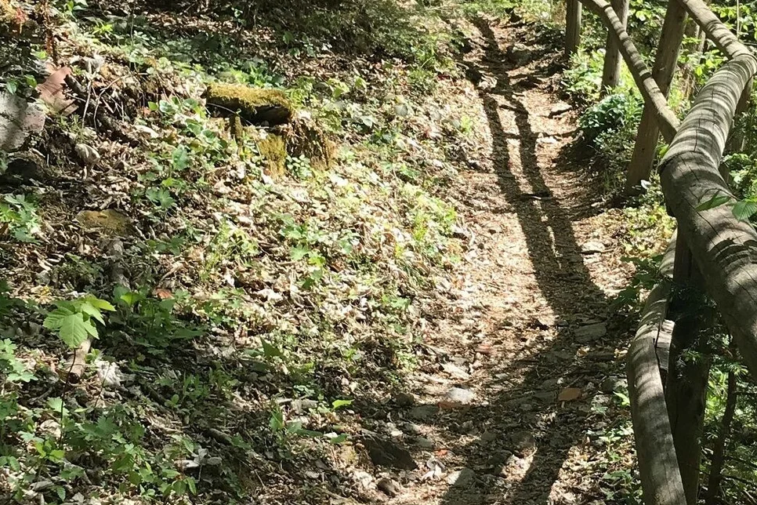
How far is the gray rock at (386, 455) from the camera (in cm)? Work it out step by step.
Opposite edges: (362, 440), (416, 468)
Physical size ≈ 39.4 cm
Size in pixels = √((416 - 362)² + (468 - 440)²) = 61 px
Focal length ≈ 880 px
Depth = focal length · physical size / size in pixels = 880 · 39.4 / 61 = 568.4 cm
